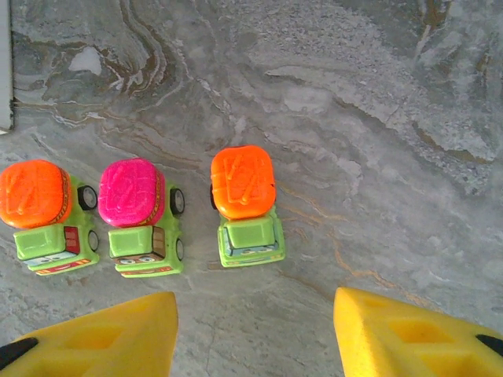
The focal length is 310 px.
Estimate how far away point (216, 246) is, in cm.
15.1
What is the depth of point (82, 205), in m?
0.152
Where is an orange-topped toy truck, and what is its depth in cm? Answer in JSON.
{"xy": [44, 200], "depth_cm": 12.9}
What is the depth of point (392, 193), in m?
0.147
